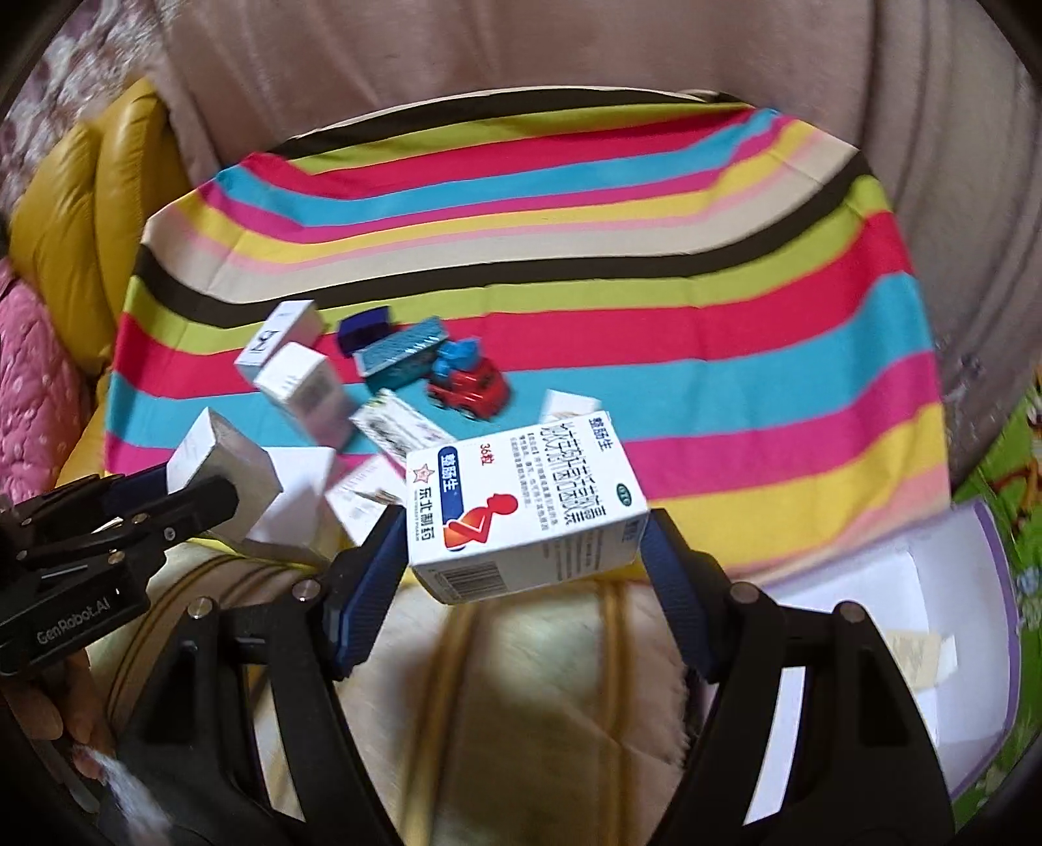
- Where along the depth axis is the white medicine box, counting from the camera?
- Around 10.3 cm.
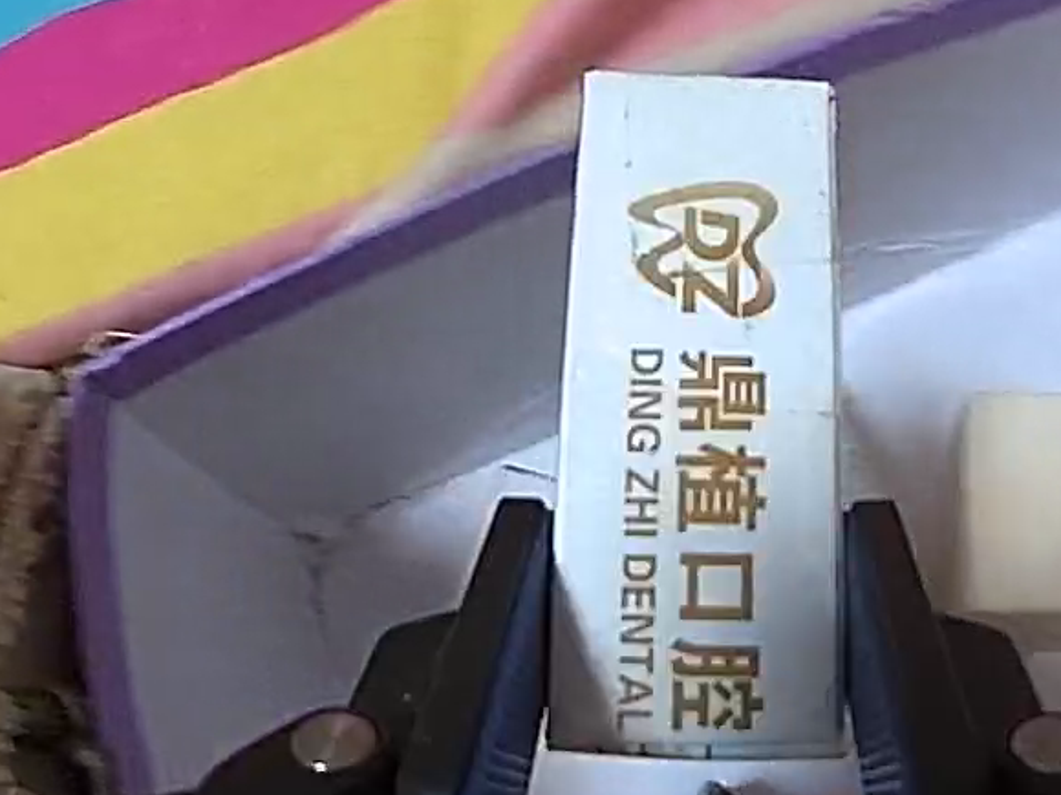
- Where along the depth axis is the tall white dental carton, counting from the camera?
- Around 11.7 cm.
